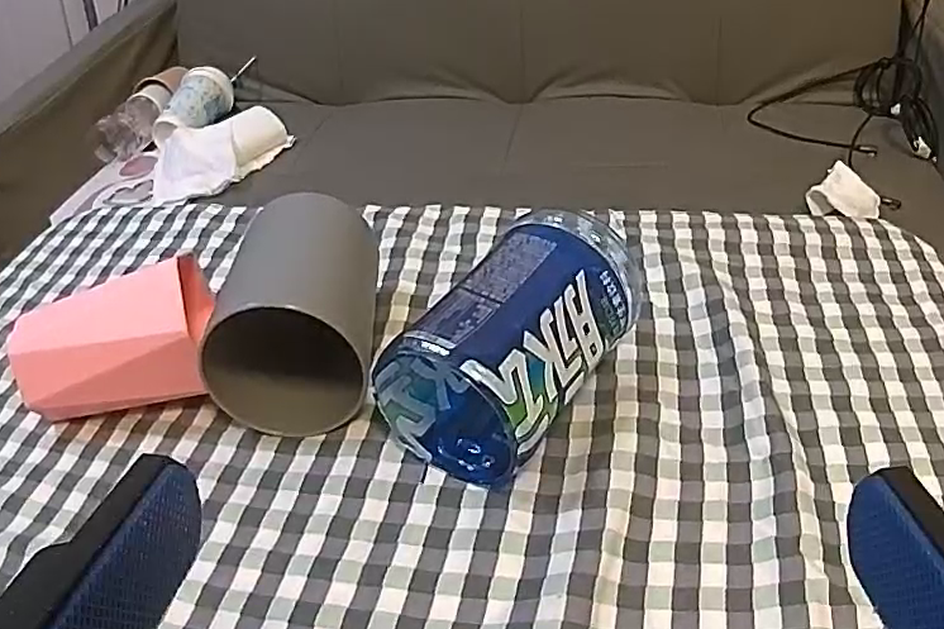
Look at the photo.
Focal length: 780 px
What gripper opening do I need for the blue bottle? 2.4 inches.
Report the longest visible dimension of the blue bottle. 4.8 inches.
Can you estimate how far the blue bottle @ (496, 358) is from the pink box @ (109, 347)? 6.8 inches.
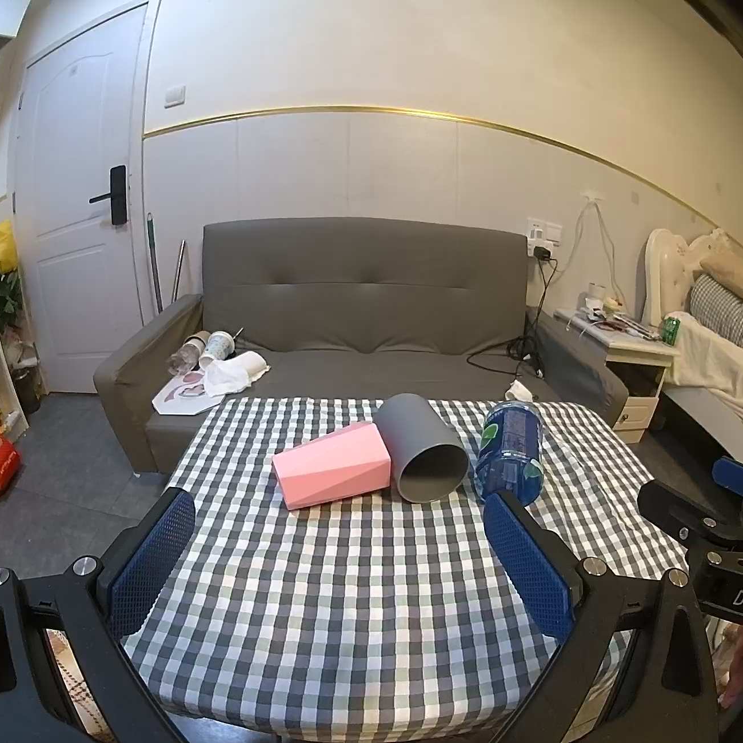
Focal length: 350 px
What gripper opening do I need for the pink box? 2.2 inches.
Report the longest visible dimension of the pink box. 3.8 inches.
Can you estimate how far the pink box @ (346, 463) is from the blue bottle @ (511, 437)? 6.1 inches.
